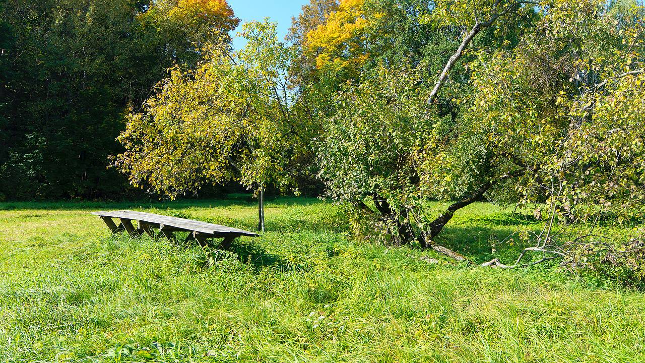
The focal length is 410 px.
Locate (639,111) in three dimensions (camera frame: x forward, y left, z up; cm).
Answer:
(507, -394, 87)

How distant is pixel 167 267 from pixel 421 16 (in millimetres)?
7844

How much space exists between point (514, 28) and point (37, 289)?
33.8ft

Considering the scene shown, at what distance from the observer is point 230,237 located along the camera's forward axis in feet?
18.2

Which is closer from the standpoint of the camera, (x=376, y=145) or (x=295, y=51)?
(x=376, y=145)

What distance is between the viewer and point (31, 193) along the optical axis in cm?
1725

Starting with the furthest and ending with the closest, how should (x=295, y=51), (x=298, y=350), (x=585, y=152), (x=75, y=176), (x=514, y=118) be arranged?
(x=75, y=176) > (x=295, y=51) > (x=514, y=118) > (x=585, y=152) > (x=298, y=350)

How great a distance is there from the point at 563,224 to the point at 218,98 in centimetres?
742

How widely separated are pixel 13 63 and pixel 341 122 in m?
17.3

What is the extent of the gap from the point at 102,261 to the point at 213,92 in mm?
5267

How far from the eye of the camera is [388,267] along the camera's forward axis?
568cm

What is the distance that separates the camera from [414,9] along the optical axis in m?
21.2

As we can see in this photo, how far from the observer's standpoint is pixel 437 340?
317 cm

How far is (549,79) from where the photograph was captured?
8.41 m

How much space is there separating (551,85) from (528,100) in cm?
206

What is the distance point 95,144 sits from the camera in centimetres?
1869

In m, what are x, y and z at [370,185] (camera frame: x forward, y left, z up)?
(7.31, -0.85, -0.07)

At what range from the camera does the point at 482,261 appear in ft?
23.4

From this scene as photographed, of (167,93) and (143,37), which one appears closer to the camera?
(167,93)

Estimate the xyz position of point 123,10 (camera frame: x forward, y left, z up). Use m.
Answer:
(21.30, 10.41, 8.93)

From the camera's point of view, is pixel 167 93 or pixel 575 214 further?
pixel 167 93

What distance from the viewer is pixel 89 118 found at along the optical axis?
18.5m

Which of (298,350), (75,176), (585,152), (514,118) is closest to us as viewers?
(298,350)
